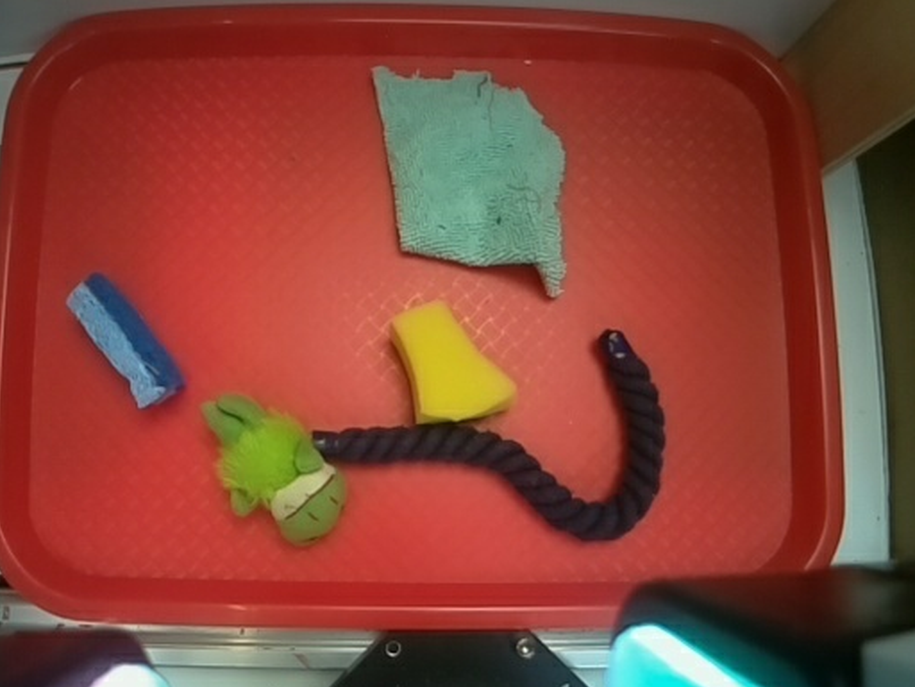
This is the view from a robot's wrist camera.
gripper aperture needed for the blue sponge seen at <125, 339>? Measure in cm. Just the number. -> 2.3
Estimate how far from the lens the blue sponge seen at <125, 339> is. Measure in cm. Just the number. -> 25.0
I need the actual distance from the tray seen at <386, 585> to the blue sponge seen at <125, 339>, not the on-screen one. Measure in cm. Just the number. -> 15.7
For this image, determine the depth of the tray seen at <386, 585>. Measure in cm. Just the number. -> 26.5
